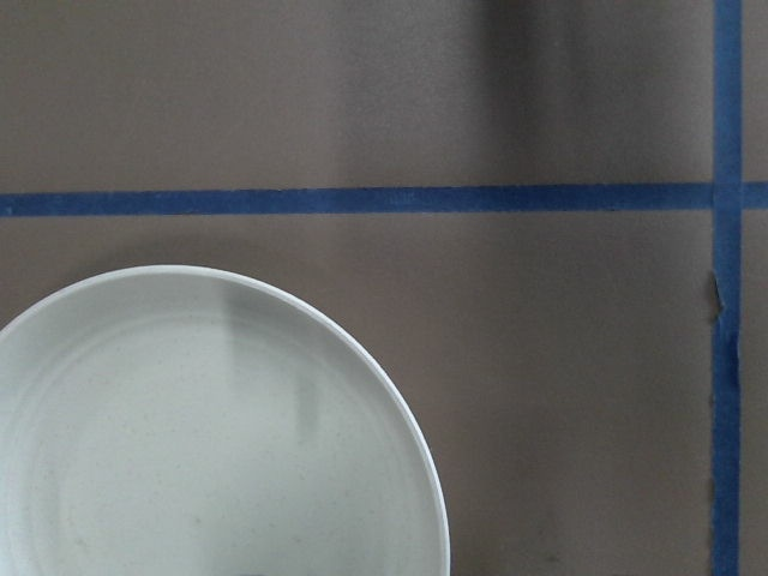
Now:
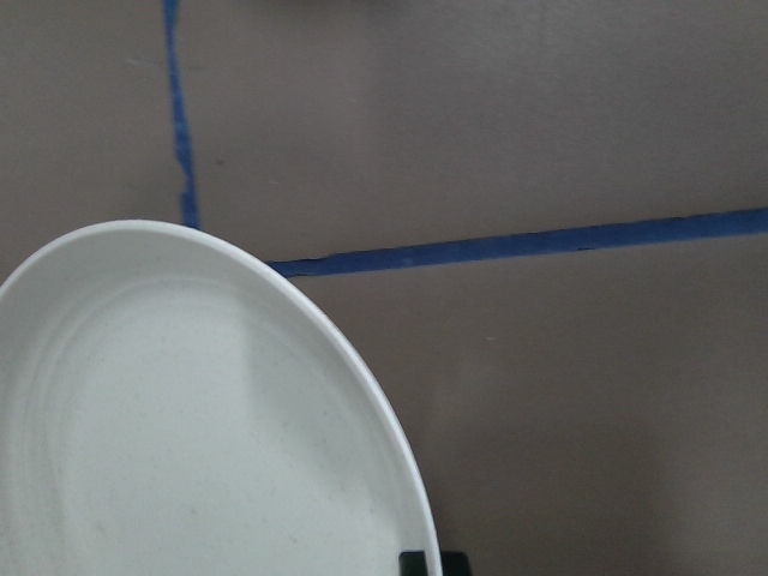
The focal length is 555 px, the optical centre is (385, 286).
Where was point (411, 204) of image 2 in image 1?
[13, 149]
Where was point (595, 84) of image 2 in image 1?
[205, 42]
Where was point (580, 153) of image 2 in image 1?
[184, 112]
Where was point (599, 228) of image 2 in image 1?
[197, 194]
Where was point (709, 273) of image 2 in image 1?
[296, 250]
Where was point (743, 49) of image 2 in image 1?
[343, 25]
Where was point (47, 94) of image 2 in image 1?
out of view
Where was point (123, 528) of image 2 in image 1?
out of view
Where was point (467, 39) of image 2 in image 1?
out of view
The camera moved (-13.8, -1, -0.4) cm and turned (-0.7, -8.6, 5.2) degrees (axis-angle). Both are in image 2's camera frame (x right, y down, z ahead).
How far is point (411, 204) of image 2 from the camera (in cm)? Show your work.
Match in image 1: (13, 149)
Lens distortion: small
Without the rotation = (13, 149) rotated by (0.7, 8.6, -5.2) degrees = (113, 181)
Disparity in x = 113 - 411 = -298 px
Pixels from centre = 113 - 385 = -272 px
Depth = (focal length * move right - pixels from centre * move ahead) / disparity = (555 * (-13.8) - (-272) * (-0.4)) / (-298) = (-7659 - 108.8) / (-298) = -7767.8 / (-298) = 26.1 cm
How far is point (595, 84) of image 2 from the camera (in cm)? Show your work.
Match in image 1: (205, 42)
Lens distortion: small
Without the rotation = (205, 42) rotated by (0.7, 8.6, -5.2) degrees = (272, 57)
Disparity in x = 272 - 595 = -323 px
Pixels from centre = 272 - 385 = -113 px
Depth = (focal length * move right - pixels from centre * move ahead) / disparity = (555 * (-13.8) - (-113) * (-0.4)) / (-323) = (-7659 - 45.2) / (-323) = -7704.2 / (-323) = 23.9 cm
